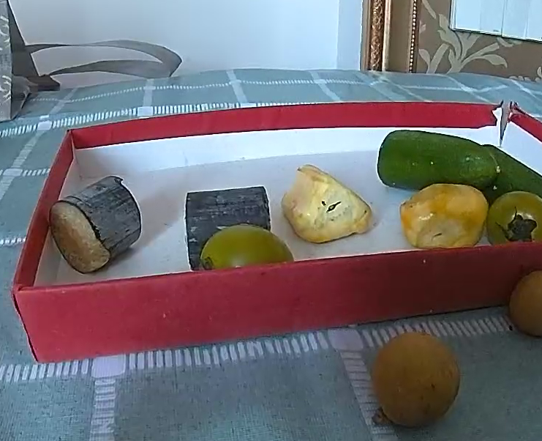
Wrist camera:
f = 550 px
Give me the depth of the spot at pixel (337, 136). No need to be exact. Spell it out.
thirty-seven centimetres
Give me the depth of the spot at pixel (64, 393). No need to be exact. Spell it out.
eighteen centimetres
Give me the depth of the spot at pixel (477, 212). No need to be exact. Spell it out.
twenty-five centimetres
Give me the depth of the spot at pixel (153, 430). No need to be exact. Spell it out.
sixteen centimetres
